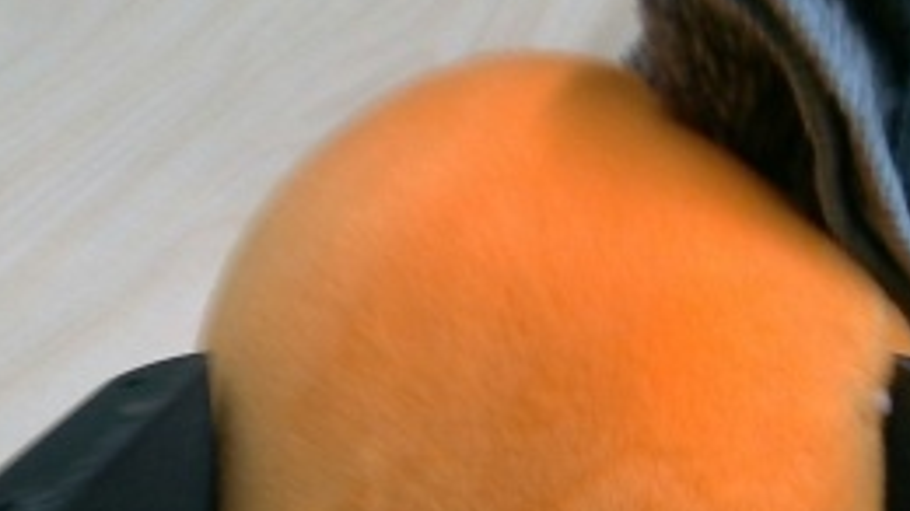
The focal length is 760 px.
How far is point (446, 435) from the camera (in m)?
0.085
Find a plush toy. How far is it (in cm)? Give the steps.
Location: (540, 428)
Endpoints: (218, 406), (876, 406)
Apparent size = 876 − 218 = 658 px
Physical size ≈ 8.0 cm
Depth = focal length × physical size / apparent size = 760 × 8.0 / 658 = 9.2 cm
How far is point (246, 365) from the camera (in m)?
0.093
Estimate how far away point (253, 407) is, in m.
0.091
